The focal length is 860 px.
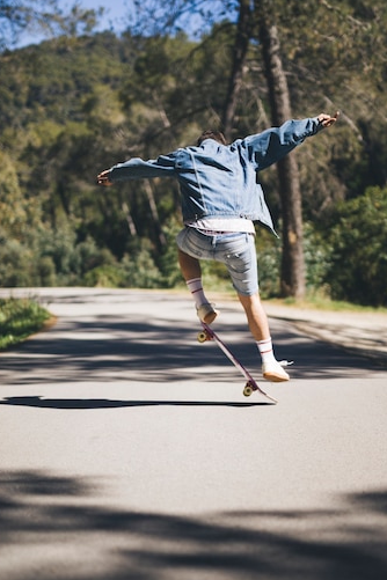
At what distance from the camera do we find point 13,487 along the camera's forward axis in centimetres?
400

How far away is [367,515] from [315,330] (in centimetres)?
931

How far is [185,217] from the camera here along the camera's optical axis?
6.11 m

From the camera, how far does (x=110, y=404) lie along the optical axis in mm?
6270

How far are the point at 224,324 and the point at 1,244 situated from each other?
19329mm

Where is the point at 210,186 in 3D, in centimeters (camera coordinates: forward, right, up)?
(601, 12, 72)

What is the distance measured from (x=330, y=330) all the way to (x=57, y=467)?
8.94 m

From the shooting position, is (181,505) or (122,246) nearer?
(181,505)

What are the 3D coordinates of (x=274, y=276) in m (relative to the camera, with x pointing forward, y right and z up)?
(21.48, 2.00, 0.35)

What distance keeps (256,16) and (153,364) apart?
11.2 meters

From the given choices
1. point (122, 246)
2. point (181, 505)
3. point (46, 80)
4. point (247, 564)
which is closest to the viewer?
point (247, 564)

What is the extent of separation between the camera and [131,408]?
20.0 feet

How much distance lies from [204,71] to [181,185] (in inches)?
1227

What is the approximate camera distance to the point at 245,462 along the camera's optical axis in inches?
173

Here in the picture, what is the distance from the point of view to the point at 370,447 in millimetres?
4747

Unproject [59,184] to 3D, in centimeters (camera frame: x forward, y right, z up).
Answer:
(6839, -1055, 832)

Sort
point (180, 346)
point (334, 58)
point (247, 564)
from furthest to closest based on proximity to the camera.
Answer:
point (334, 58) > point (180, 346) > point (247, 564)

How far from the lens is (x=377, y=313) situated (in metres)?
16.4

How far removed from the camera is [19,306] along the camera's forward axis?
1524cm

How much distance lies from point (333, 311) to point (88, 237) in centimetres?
4198

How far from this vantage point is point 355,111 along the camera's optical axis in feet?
76.0

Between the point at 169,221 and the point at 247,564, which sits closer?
the point at 247,564

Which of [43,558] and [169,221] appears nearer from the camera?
[43,558]
